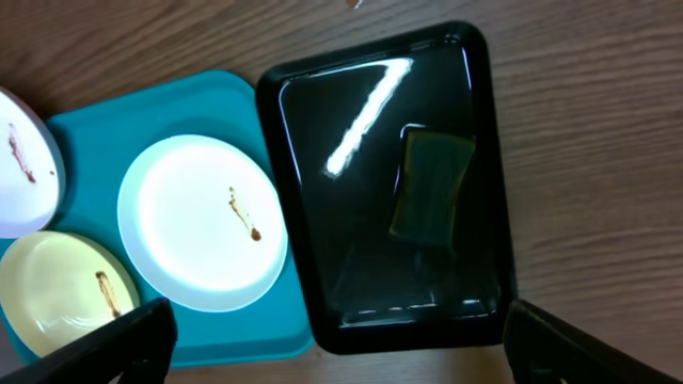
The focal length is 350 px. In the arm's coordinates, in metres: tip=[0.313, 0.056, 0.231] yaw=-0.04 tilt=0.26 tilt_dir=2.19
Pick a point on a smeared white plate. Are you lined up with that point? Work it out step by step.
Smeared white plate: pixel (207, 261)
Where the gripper would land: (380, 171)
Offset right in the picture ≈ -0.183 m
Offset up in the picture ≈ -0.105 m
Picture right, in the arm's axes = (cos(yaw), sin(yaw)) = (cos(-0.04), sin(-0.04)) = (0.999, -0.040)
Picture up, in the arm's axes = (-sin(yaw), cos(yaw)) = (0.040, 0.999)
Move = offset right × picture right + offset up × picture up = -0.183 × (0.999, -0.040) + (-0.105) × (0.040, 0.999) = (-0.187, -0.098) m
Goal = tip + move = (0.313, 0.056) + (-0.187, -0.098) = (0.126, -0.042) m
Length of the move = √((-0.187)² + (-0.098)²) = 0.211 m
Lined up (within 0.02 m)? 0.211 ≥ 0.02, so no
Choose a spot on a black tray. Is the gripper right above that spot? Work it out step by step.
Black tray: pixel (378, 115)
Where the gripper would land: (380, 171)
Offset right in the picture ≈ -0.003 m
Offset up in the picture ≈ 0.051 m
Picture right, in the arm's axes = (cos(yaw), sin(yaw)) = (cos(-0.04), sin(-0.04)) = (0.999, -0.040)
Picture up, in the arm's axes = (-sin(yaw), cos(yaw)) = (0.040, 0.999)
Move = offset right × picture right + offset up × picture up = -0.003 × (0.999, -0.040) + 0.051 × (0.040, 0.999) = (-0.001, 0.051) m
Goal = tip + move = (0.313, 0.056) + (-0.001, 0.051) = (0.312, 0.107) m
Length of the move = √((-0.001)² + 0.051²) = 0.051 m
Lined up (within 0.02 m)? 0.051 ≥ 0.02, so no
